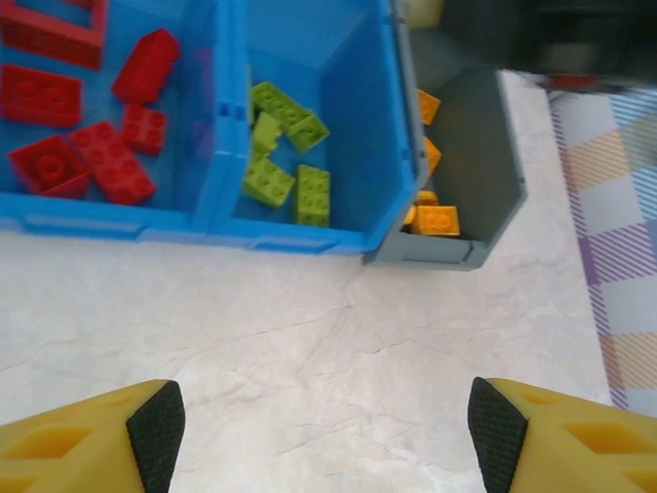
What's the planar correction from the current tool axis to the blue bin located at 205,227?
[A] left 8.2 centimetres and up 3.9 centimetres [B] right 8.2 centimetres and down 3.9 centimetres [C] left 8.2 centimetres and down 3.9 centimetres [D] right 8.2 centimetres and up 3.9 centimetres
[C] left 8.2 centimetres and down 3.9 centimetres
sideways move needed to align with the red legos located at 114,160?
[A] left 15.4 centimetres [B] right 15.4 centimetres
[A] left 15.4 centimetres
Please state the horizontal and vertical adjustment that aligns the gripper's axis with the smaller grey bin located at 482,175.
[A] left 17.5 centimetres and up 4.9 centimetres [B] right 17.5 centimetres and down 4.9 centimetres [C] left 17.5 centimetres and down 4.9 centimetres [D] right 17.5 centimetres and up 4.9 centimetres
[B] right 17.5 centimetres and down 4.9 centimetres
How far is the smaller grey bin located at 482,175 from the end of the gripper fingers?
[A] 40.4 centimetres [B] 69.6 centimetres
[A] 40.4 centimetres
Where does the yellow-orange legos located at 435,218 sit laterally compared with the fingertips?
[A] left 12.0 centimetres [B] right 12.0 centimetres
[B] right 12.0 centimetres
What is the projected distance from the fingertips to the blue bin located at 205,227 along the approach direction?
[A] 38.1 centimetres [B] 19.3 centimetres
[B] 19.3 centimetres
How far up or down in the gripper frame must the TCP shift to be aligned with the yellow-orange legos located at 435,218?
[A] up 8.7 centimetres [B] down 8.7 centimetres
[B] down 8.7 centimetres
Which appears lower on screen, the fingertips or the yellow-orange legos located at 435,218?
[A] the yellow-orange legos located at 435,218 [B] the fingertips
[B] the fingertips
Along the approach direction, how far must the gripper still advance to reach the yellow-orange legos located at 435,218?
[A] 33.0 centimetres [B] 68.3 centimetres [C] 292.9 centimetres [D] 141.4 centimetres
[A] 33.0 centimetres
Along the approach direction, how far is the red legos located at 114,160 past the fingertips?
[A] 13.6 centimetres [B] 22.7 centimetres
[B] 22.7 centimetres
